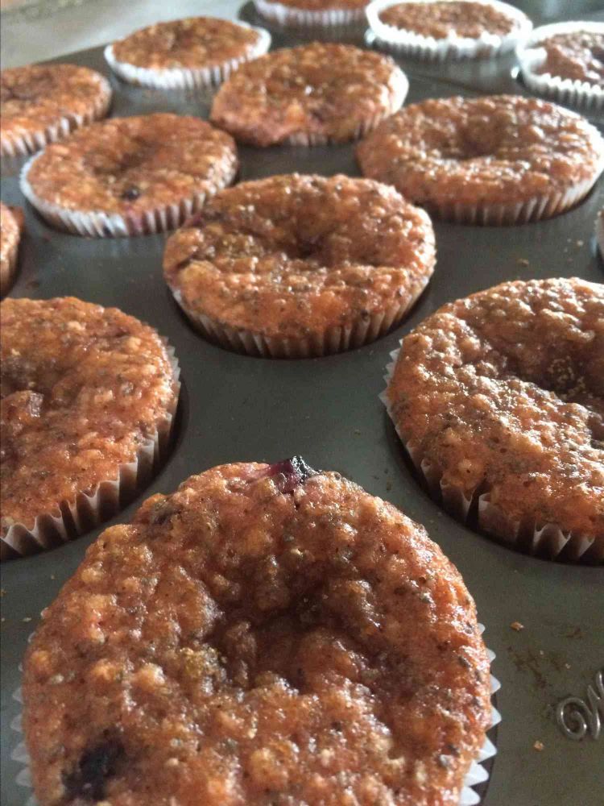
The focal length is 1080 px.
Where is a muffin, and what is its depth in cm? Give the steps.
Pixel: (301, 263)
Endpoints: (166, 280), (434, 249)
Span in the image = √((434 − 166)² + (280 − 249)²) = 270 px
Actual span ≈ 6.9 cm
Depth = focal length × actual span / span in the image = 1080 × 6.9 / 270 = 27.6 cm
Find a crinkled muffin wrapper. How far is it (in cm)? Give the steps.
Pixel: (308, 342)
Endpoints: (202, 335), (403, 318)
Span in the image = √((403 − 202)² + (335 − 318)²) = 202 px
Actual span ≈ 5.1 cm
Depth = focal length × actual span / span in the image = 1080 × 5.1 / 202 = 27.3 cm
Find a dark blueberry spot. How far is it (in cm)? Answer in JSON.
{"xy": [291, 473], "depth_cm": 22.1}
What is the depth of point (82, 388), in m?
0.252
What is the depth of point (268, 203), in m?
0.293
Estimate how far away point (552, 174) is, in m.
0.297
